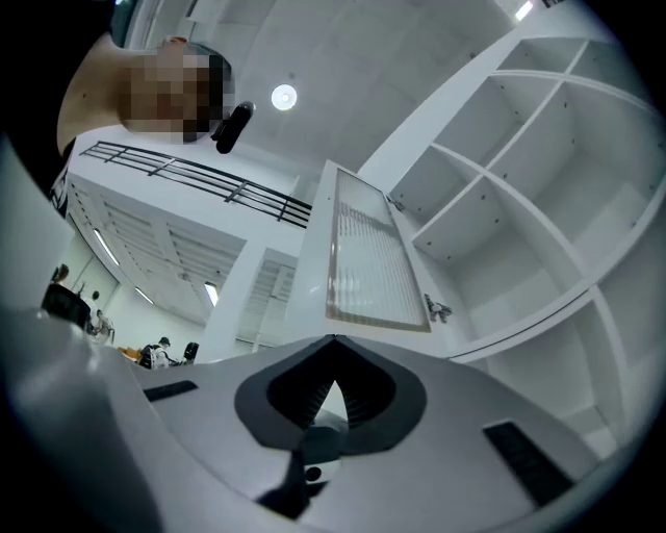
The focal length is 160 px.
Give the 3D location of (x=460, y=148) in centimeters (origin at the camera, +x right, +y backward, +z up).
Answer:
(50.4, -44.0, 45.1)

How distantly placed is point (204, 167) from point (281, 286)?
2790 millimetres

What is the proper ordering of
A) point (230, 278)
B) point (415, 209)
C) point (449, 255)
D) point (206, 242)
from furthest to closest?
point (206, 242)
point (230, 278)
point (415, 209)
point (449, 255)

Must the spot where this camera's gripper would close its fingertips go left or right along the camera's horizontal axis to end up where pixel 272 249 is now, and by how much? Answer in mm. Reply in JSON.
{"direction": "left", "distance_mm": 692}

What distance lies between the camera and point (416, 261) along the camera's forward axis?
1.297 feet

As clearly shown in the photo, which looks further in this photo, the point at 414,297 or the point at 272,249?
the point at 272,249

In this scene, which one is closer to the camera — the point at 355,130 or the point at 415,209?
the point at 415,209

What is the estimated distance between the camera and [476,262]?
0.429m

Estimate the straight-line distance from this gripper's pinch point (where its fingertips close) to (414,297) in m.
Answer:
0.259

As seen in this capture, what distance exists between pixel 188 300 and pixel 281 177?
468.1cm

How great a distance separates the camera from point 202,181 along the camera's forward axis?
205.3 centimetres

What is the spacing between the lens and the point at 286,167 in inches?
144.96

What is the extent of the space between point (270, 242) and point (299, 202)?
148.4 cm

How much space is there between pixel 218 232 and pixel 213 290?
1603 mm

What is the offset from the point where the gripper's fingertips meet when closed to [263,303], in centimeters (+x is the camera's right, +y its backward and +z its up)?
(-142.7, -290.4, -80.4)

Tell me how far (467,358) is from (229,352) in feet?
4.433

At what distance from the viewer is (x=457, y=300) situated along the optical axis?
1.306 feet

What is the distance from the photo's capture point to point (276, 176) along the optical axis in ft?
11.824

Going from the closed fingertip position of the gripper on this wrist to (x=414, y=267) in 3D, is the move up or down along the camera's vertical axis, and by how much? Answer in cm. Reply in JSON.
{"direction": "up", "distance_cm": 4.0}

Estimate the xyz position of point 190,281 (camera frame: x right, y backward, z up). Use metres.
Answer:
(-3.466, -3.027, -0.484)

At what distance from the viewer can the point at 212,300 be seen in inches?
106.11

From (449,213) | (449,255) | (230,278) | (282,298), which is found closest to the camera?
(449,213)

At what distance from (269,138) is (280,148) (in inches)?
14.65

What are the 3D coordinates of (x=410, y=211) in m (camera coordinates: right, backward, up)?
(0.355, -0.668, 0.231)

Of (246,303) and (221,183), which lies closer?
(246,303)

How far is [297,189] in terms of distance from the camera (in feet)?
13.291

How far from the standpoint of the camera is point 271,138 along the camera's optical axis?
3.129m
